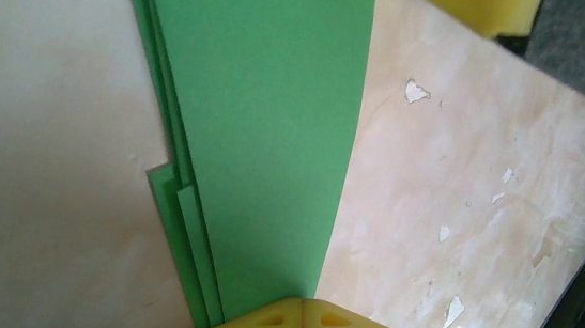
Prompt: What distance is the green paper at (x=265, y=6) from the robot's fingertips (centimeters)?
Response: About 6.6 cm from the green paper at (x=265, y=6).

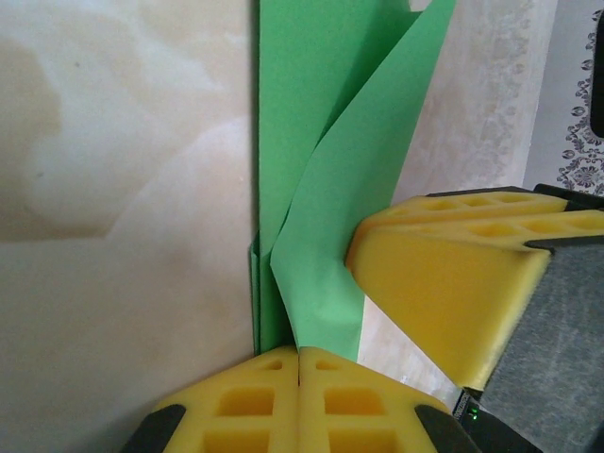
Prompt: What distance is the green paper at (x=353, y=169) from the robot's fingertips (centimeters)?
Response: About 5.3 cm from the green paper at (x=353, y=169).

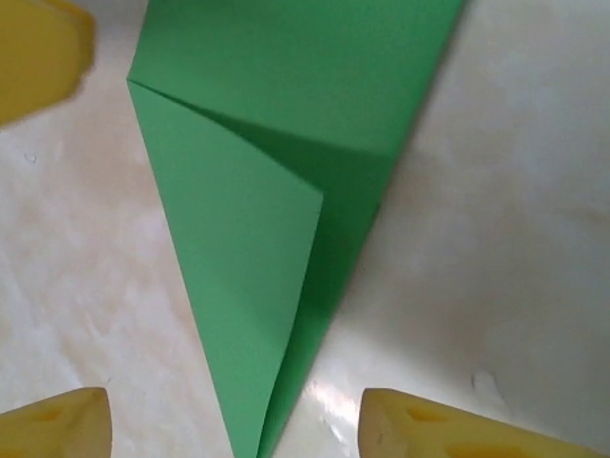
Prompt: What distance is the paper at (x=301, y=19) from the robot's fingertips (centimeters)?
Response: About 10.7 cm from the paper at (x=301, y=19).

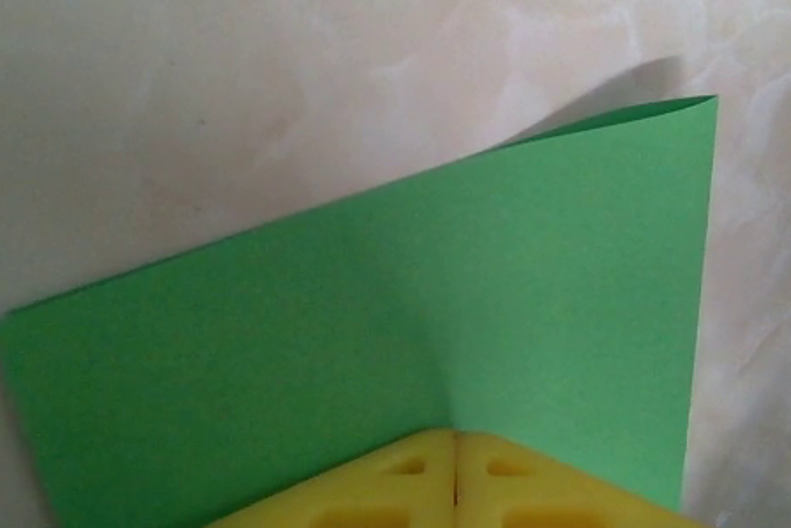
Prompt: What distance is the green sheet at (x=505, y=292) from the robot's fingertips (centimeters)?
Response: About 2.5 cm from the green sheet at (x=505, y=292).

